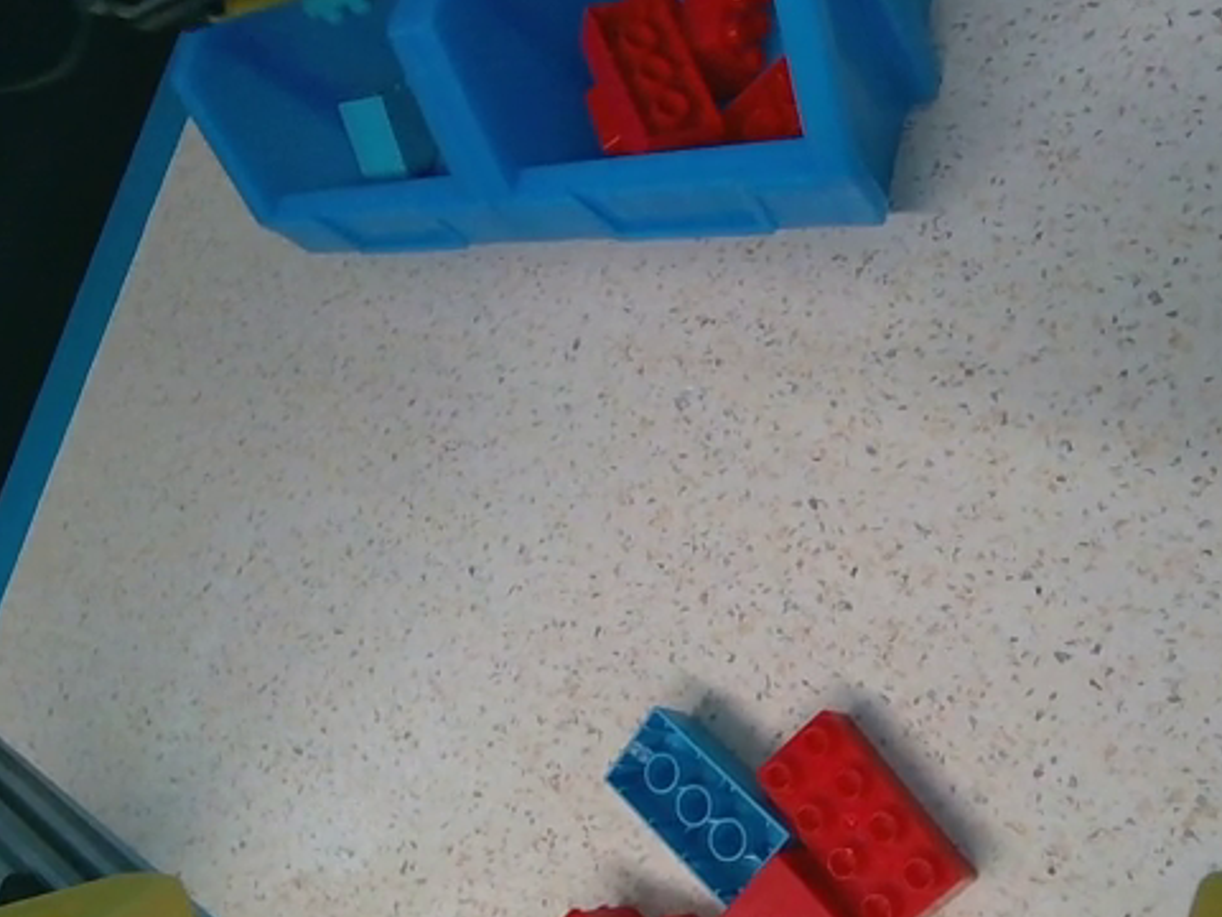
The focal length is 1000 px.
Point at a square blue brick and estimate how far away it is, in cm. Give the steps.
Position in the image: (678, 778)
Endpoints: (635, 736), (763, 864)
Apparent span = √((763 − 635)² + (864 − 736)²) = 181 px
Real span ≈ 6.1 cm
Depth = focal length × real span ÷ apparent span = 1000 × 6.1 ÷ 181 = 33.7 cm
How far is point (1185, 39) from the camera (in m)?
0.316
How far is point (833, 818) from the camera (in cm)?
29.7
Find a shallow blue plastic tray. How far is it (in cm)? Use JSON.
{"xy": [474, 14], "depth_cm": 36.0}
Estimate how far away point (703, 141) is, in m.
0.367
